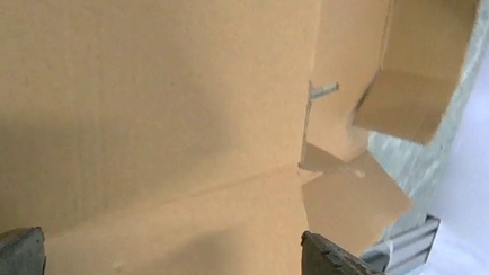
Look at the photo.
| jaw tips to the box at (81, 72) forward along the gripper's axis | 33 mm. |
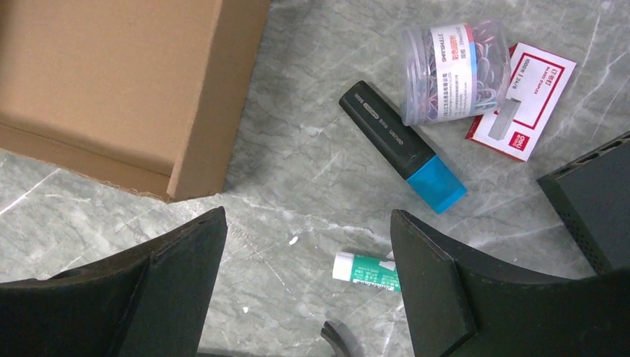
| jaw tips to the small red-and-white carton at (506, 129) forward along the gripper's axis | 75 mm. |
